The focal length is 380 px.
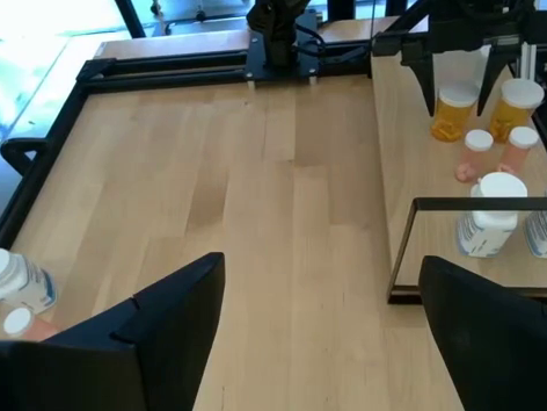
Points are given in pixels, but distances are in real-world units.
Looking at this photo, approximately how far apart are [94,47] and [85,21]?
0.968 ft

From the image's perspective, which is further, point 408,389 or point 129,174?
point 129,174

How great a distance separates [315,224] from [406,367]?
0.19 meters

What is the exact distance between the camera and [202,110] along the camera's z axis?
64.1cm

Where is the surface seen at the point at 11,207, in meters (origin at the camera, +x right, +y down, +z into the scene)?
(-0.369, 0.003, 0.539)

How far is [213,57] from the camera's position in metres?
0.71

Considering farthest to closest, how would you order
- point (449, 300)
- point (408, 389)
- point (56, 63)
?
1. point (56, 63)
2. point (408, 389)
3. point (449, 300)

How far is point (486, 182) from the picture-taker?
0.33 meters

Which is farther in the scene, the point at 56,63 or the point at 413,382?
the point at 56,63

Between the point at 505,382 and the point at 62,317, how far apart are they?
0.49 metres

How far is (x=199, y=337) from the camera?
88mm

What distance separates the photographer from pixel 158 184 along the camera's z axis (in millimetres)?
553

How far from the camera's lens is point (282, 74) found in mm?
635

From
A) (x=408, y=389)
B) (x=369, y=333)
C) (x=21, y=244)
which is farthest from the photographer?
(x=21, y=244)

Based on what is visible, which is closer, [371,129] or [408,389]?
[408,389]

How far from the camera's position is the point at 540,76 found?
0.65 metres

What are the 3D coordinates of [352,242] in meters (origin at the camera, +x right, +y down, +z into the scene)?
(0.097, 0.045, 0.454)

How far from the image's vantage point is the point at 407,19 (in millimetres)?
568

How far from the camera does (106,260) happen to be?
0.49 meters

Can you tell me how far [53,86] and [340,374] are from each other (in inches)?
101.94

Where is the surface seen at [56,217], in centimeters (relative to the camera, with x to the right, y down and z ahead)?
(-30.7, 1.7, 54.0)

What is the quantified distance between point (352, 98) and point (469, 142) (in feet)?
0.86

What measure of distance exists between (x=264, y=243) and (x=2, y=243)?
35.2cm
